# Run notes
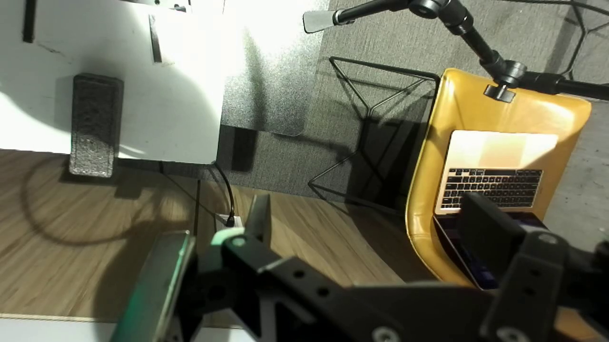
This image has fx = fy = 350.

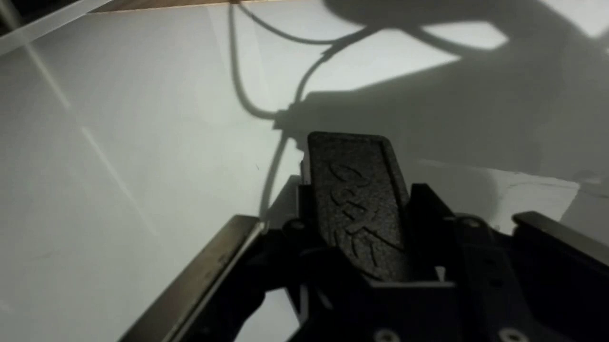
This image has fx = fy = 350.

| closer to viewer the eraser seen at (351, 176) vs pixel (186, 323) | pixel (186, 323) |
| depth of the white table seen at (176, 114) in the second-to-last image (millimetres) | 469 |
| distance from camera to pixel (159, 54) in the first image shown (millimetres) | 443 |
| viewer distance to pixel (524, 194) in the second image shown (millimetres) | 203 |
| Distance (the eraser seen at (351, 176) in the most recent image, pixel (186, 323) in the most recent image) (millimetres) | 106 |
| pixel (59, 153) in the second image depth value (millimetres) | 262 |
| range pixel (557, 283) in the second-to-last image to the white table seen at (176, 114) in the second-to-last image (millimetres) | 459 |
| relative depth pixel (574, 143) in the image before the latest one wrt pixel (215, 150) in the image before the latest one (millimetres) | 338 |
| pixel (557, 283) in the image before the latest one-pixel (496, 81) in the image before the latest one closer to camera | pixel (557, 283) in the image before the latest one |
